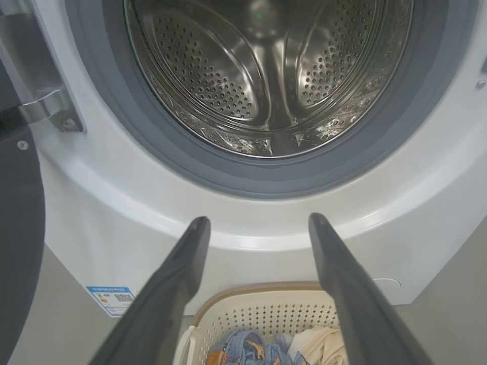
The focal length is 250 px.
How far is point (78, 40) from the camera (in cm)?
18.7
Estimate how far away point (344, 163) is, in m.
0.280
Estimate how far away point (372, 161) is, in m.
0.276
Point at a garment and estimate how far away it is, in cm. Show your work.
Position in the image: (243, 350)
Edges: (211, 347), (279, 347)
Size in the image = 279 - 211 = 68 px
Real size ≈ 10.5 cm
Depth = focal length * real size / size in the image = 250 * 10.5 / 68 = 38.6 cm
